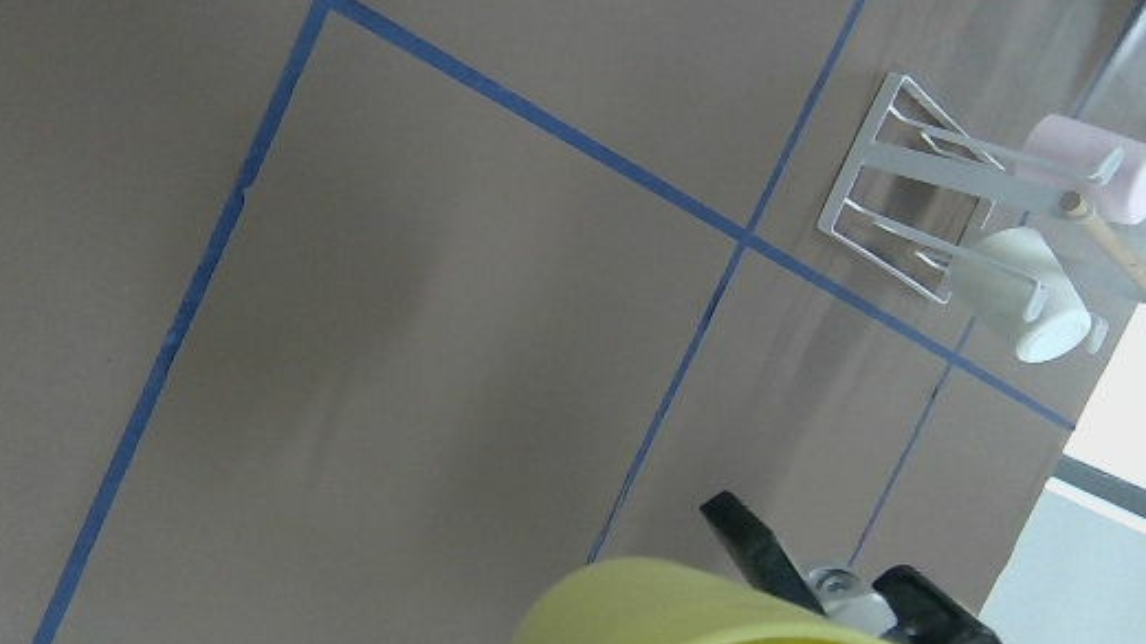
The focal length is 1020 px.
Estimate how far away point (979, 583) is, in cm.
126.0
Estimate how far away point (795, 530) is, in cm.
94.2
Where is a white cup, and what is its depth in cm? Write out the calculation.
Location: (1001, 297)
Endpoints: (982, 241), (1057, 354)
Span in pixels = sqrt((1057 - 982)^2 + (354 - 241)^2) = 136 px
Actual span: about 9.9 cm
Depth = focal length * actual span / span in pixels = 1020 * 9.9 / 136 = 74.2 cm
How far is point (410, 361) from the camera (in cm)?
60.0
